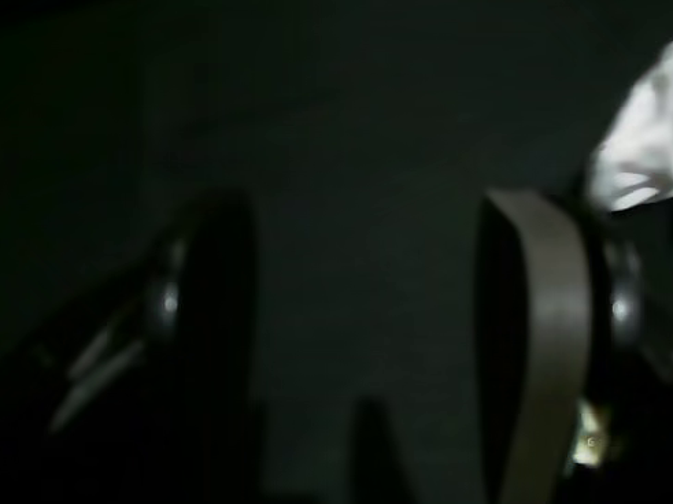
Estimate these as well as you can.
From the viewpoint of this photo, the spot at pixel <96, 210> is 15.9 inches away.
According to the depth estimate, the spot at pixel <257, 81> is 17.0 inches from the camera.
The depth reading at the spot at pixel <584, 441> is 3.2 inches.
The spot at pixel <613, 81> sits 14.5 inches from the camera.
